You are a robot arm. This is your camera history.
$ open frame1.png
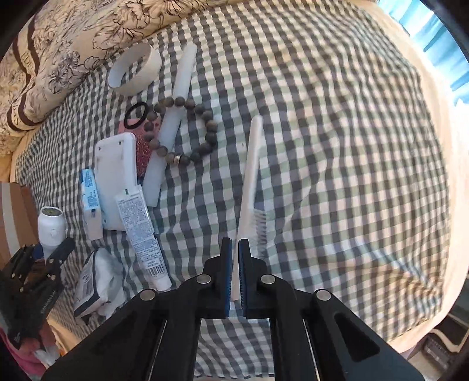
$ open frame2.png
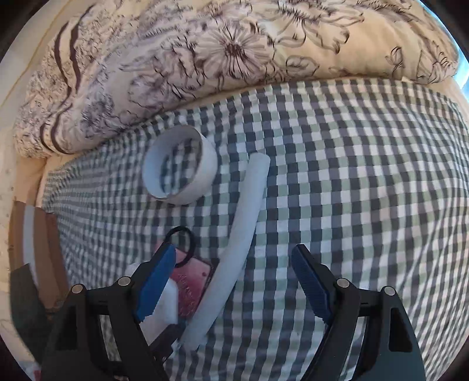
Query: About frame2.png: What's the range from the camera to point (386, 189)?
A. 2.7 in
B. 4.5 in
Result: B
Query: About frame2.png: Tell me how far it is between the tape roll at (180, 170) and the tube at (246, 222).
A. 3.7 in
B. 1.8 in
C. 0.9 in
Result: A
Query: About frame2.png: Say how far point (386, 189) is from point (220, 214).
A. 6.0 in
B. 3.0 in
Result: A
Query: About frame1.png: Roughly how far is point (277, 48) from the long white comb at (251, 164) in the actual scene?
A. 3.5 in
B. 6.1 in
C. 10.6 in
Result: B
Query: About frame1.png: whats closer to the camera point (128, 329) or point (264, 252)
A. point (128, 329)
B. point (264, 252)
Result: A
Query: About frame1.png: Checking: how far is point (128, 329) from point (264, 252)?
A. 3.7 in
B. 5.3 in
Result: B
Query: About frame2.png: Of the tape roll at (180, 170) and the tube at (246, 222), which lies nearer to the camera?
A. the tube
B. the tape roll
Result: A
